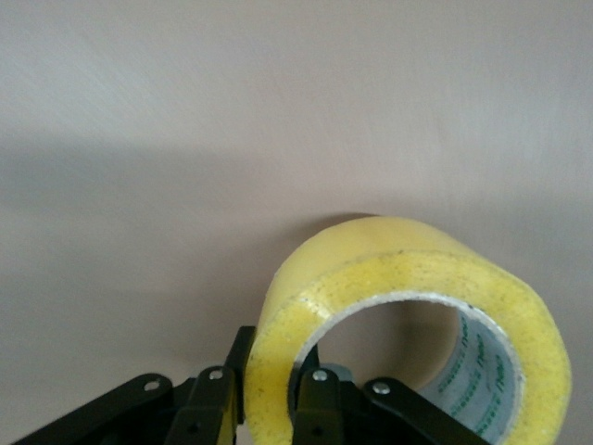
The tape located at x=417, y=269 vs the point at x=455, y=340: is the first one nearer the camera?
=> yep
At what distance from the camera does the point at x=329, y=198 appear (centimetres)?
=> 17.5
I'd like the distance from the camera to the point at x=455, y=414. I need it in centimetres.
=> 15.2
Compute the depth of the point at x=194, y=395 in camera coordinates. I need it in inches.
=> 4.1
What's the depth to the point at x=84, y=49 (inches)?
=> 6.5
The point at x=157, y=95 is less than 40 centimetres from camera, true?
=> yep
